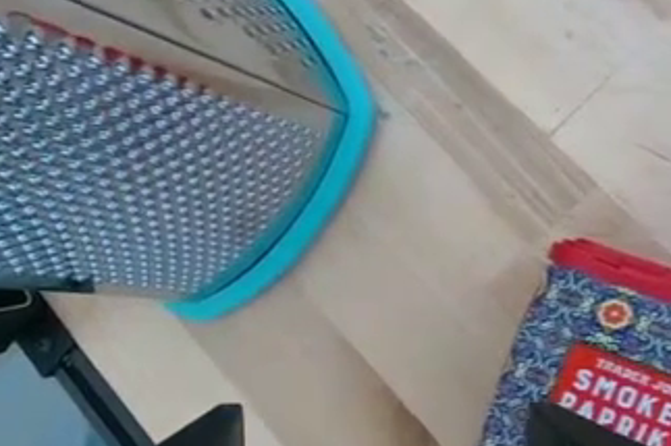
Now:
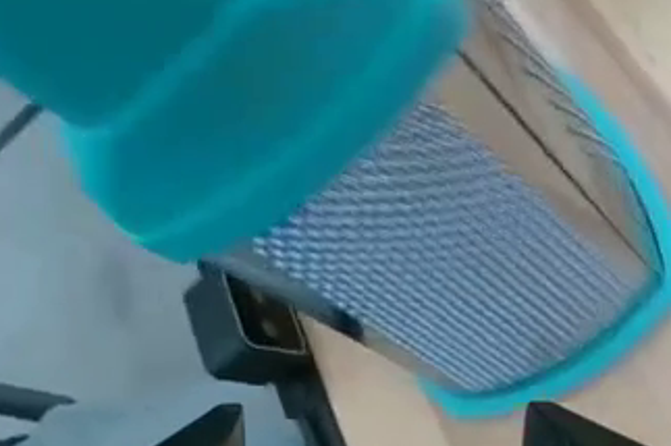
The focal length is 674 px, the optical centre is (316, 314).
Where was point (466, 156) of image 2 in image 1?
out of view
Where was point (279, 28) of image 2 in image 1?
out of view
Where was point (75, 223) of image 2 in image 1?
out of view
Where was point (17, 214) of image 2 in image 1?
out of view
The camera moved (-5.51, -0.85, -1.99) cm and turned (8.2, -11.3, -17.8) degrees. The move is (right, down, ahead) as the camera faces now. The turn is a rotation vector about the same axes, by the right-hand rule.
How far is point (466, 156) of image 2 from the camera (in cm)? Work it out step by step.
Match in image 1: out of view, so can't triangulate
Estimated depth ≈ 14.1 cm
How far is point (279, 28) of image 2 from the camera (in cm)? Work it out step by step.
Match in image 1: out of view, so can't triangulate
Estimated depth ≈ 9.4 cm
